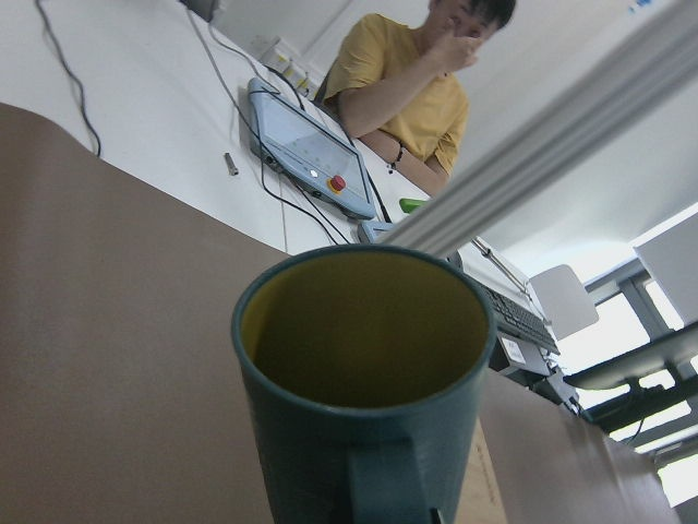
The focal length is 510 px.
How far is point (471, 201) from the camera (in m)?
0.506
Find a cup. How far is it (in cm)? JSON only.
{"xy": [354, 441], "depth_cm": 11.1}
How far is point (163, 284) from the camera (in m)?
0.415
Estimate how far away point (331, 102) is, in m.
1.348
